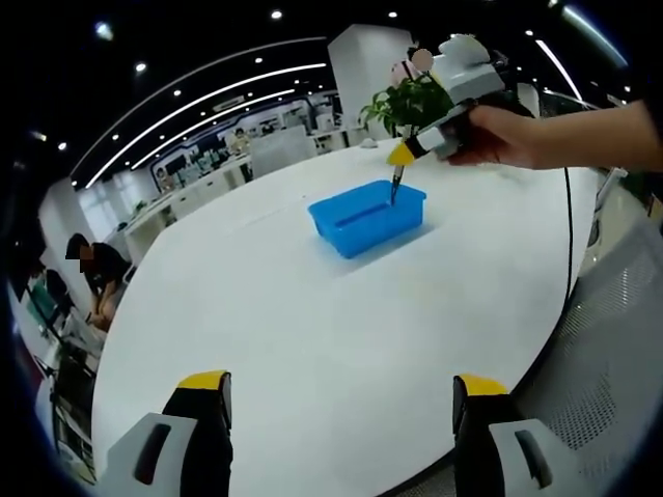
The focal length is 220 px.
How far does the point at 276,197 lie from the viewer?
658mm

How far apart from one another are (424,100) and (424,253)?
527 mm

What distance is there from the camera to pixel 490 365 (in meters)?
0.142

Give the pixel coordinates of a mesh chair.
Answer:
(612, 354)

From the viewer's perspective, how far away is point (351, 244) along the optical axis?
30.6 cm

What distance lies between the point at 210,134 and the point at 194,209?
305.9cm

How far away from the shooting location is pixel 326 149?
3497 mm

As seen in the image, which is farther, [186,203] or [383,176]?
[186,203]

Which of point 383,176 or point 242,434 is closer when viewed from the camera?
point 242,434

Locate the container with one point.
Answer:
(365, 217)

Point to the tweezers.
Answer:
(394,189)

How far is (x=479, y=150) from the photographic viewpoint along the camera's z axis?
191 mm

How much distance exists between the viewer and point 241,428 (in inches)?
5.85

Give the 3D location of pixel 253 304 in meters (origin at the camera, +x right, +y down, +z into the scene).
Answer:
(-0.112, 0.078, 0.293)

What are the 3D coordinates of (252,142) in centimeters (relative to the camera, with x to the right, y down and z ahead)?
(-58.3, -78.6, 140.7)

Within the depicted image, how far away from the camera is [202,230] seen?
63.5 centimetres

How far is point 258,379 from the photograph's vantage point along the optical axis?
0.640 feet

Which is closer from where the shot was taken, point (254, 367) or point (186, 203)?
point (254, 367)

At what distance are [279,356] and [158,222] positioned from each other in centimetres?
369.8

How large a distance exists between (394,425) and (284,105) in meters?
5.611
